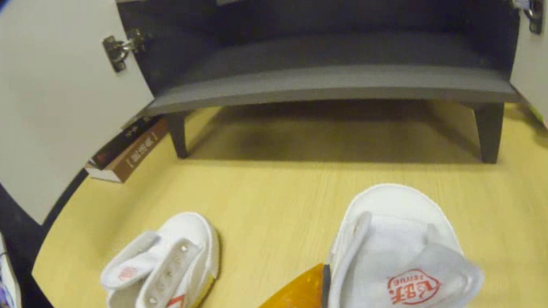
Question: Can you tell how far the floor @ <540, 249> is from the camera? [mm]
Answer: 126 millimeters

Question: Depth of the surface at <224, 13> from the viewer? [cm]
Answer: 46.7 centimeters

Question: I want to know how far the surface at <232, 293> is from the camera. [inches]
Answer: 8.3 inches

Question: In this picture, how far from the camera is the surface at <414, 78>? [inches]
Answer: 8.1 inches

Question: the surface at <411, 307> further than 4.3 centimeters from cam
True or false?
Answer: true

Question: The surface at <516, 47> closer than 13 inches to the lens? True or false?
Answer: true

